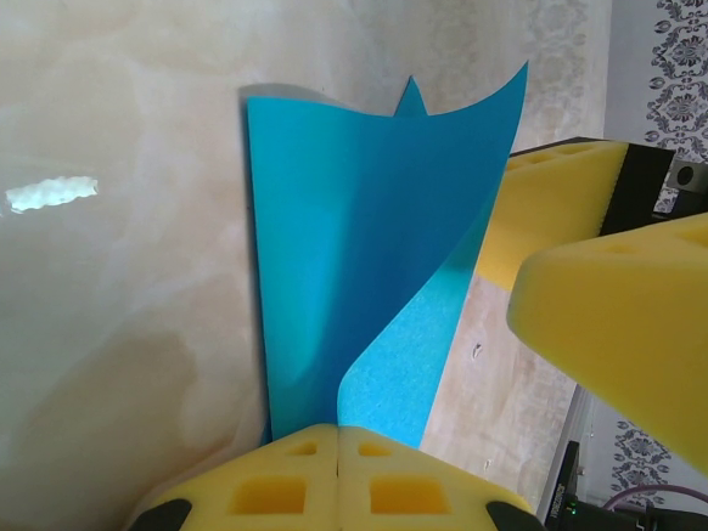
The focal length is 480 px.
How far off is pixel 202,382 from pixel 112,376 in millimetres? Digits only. 16
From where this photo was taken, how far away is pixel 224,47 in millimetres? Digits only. 73
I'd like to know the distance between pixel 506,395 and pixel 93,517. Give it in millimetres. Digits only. 224
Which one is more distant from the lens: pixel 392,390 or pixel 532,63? pixel 532,63
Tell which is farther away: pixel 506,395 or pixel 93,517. pixel 506,395
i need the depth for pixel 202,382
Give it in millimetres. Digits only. 74
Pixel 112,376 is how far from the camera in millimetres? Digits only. 61
